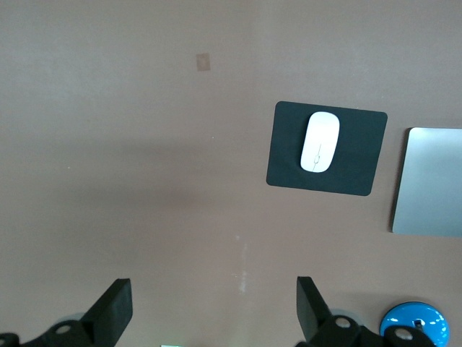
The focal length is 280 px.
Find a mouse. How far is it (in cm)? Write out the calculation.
Location: (321, 137)
Endpoints: (314, 172), (326, 112)
Size in pixels = √((326 - 314)² + (172 - 112)²) = 61 px
Physical size ≈ 11.2 cm
Distance = focal length · physical size / size in pixels = 280 · 11.2 / 61 = 51.4 cm
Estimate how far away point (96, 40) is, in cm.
50.9
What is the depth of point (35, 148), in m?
0.566
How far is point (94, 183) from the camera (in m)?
0.577
